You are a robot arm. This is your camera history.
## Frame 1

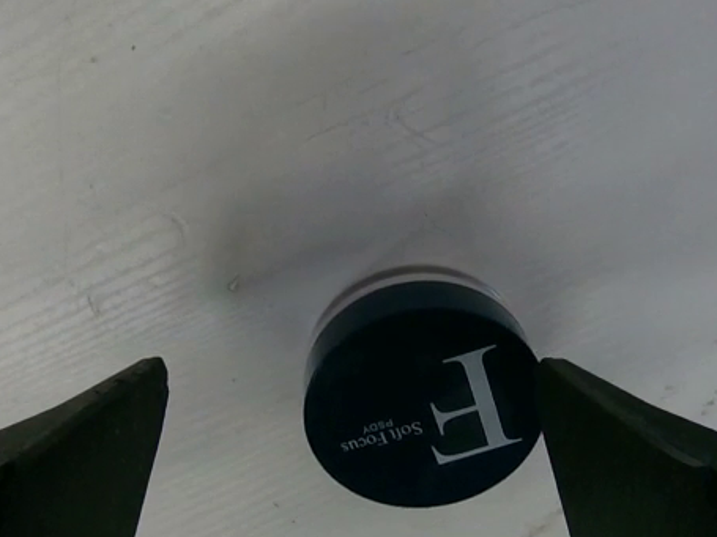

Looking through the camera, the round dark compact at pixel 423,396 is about 16.0 cm away.
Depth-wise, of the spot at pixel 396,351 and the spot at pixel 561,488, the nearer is the spot at pixel 561,488.
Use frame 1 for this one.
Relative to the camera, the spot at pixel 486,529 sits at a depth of 21.0 cm.
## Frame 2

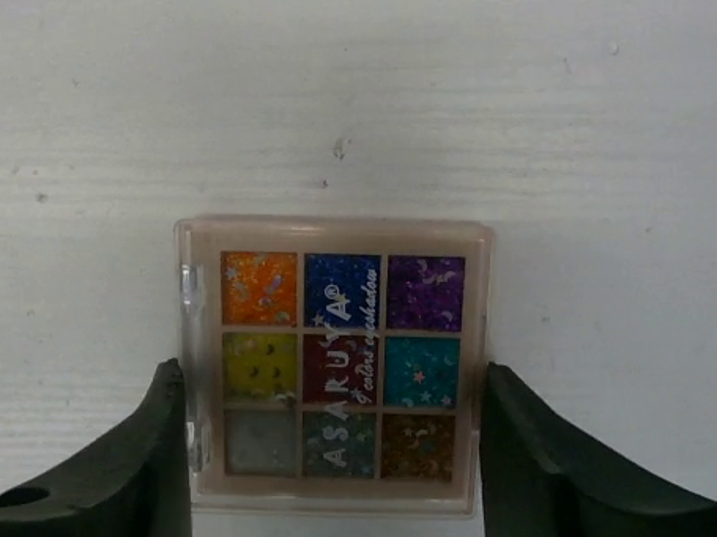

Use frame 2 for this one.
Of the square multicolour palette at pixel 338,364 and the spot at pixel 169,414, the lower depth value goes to the spot at pixel 169,414.
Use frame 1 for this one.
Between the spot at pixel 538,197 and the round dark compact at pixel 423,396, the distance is 6.0 cm.
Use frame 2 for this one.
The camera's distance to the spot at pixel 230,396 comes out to 13.6 cm.
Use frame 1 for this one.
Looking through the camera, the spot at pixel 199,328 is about 17.5 cm away.
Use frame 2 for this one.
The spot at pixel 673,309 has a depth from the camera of 15.1 cm.
